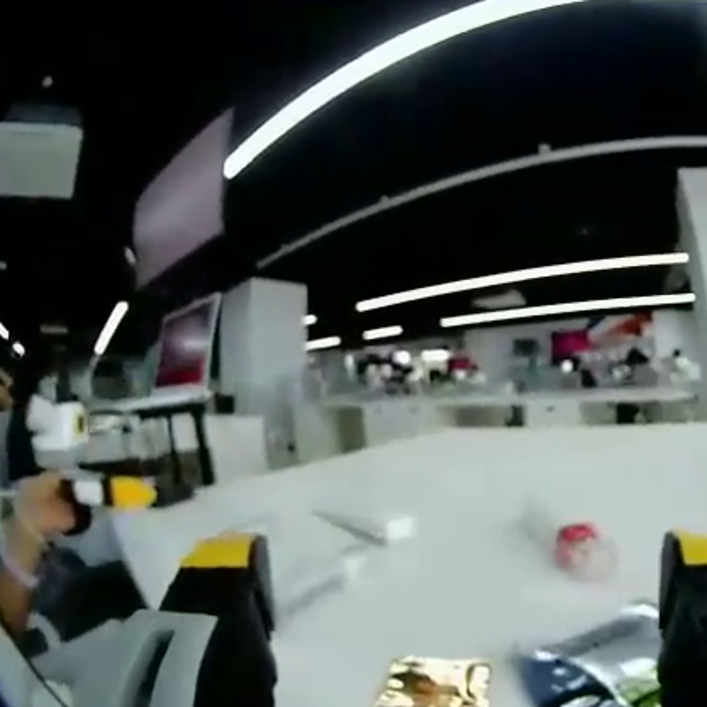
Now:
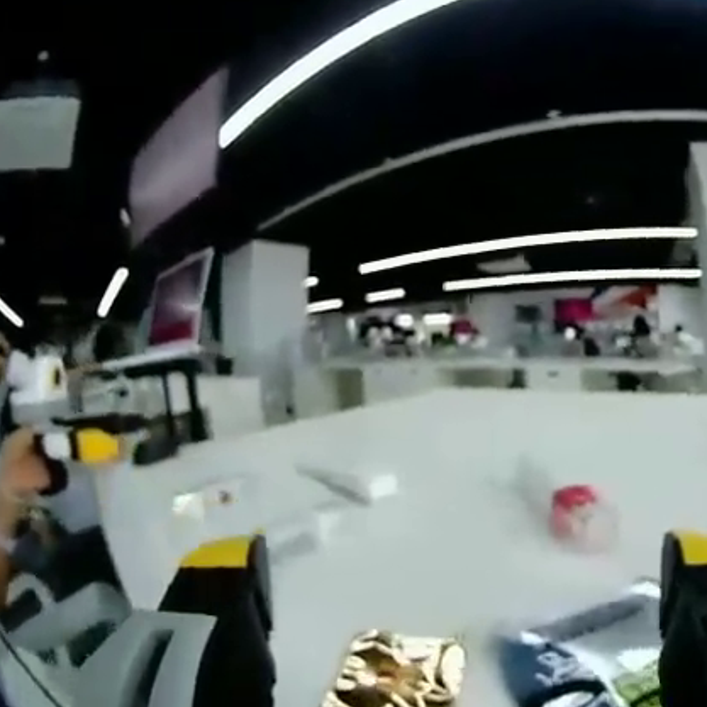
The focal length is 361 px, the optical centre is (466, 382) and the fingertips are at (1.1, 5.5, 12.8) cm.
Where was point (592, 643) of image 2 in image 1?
[597, 656]
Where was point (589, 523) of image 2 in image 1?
[590, 555]
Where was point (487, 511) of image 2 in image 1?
[497, 548]
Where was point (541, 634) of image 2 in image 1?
[552, 652]
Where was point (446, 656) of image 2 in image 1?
[473, 674]
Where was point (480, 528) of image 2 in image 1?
[493, 564]
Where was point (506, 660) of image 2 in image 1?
[524, 674]
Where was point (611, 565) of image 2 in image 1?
[611, 592]
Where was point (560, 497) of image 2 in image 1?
[564, 533]
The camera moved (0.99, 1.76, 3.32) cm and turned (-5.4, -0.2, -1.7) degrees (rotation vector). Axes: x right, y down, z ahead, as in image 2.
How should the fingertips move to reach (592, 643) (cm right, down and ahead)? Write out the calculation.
Match in image 1: (597, 656)
Lens distortion: too large to triangulate
Depth ≈ 14.0 cm
Right of the camera ≈ 6.4 cm
Down from the camera ≈ 13.3 cm
From the fingertips = (right, down, depth) - fingertips = (6.4, 13.3, 14.0) - (1.1, 5.5, 12.8) = (5.3, 7.8, 1.2) cm
Would closing now pinch that exact spot? no
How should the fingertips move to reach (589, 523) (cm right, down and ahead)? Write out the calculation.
Match in image 1: (590, 555)
Lens distortion: too large to triangulate
Depth ≈ 24.9 cm
Right of the camera ≈ 9.4 cm
Down from the camera ≈ 10.7 cm
From the fingertips = (right, down, depth) - fingertips = (9.4, 10.7, 24.9) - (1.1, 5.5, 12.8) = (8.3, 5.2, 12.1) cm
Would closing now pinch that exact spot? no
